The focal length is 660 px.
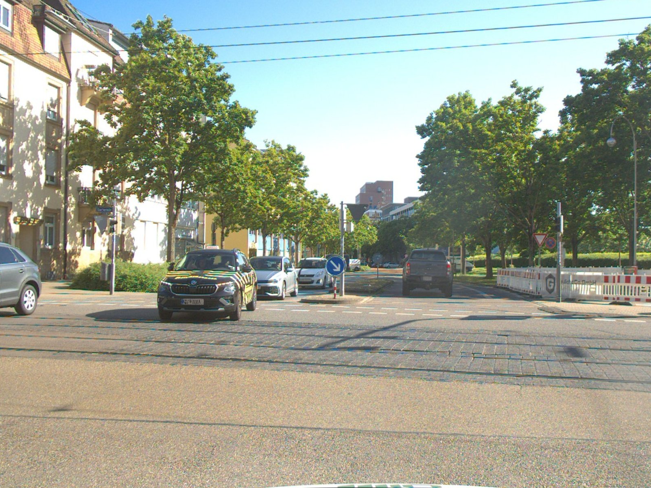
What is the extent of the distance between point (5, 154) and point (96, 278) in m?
9.38

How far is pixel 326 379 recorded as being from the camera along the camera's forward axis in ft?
24.6

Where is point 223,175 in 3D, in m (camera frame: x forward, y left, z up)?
(38.55, 5.90, 3.81)

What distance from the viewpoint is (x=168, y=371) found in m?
7.95

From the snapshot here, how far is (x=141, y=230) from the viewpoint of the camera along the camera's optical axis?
4913cm

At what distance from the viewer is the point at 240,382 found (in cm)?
732

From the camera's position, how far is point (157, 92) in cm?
3162

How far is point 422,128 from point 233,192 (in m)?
16.3

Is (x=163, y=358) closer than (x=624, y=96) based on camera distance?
Yes

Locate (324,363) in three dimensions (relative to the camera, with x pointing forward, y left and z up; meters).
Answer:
(8.64, 0.00, -1.49)

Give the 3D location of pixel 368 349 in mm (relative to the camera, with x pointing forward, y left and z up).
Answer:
(9923, -650, -1530)

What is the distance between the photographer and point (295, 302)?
2069cm

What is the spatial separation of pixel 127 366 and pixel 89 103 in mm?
36157

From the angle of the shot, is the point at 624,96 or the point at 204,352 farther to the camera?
the point at 624,96

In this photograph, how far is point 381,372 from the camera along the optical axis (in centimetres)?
782

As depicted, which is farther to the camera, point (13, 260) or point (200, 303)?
point (13, 260)

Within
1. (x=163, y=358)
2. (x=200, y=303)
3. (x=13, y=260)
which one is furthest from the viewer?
(x=13, y=260)

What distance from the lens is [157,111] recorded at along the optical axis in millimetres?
31686

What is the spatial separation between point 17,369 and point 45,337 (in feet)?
10.6

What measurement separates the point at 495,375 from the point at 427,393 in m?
1.41

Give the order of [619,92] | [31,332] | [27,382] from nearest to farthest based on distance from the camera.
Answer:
[27,382] → [31,332] → [619,92]

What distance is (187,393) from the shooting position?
6.81m

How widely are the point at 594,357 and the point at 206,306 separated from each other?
315 inches
